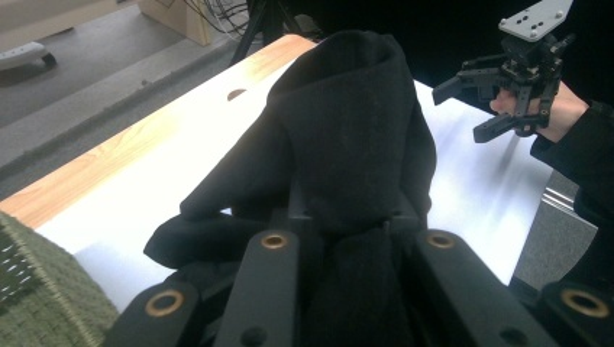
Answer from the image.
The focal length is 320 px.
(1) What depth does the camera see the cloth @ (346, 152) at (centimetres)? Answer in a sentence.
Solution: Looking through the camera, the cloth @ (346, 152) is about 8.9 centimetres away.
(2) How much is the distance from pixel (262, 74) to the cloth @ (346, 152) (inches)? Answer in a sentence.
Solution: The direct distance between pixel (262, 74) and the cloth @ (346, 152) works out to 23.2 inches.
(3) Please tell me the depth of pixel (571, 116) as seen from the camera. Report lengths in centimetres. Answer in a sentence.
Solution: Measured from the camera, pixel (571, 116) is 37.2 centimetres away.
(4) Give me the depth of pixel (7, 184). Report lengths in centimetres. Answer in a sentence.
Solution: The camera sees pixel (7, 184) at a depth of 113.8 centimetres.
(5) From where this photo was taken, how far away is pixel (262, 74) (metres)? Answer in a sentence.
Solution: Looking through the camera, pixel (262, 74) is about 0.635 metres away.
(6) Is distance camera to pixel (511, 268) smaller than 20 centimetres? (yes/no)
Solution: No.
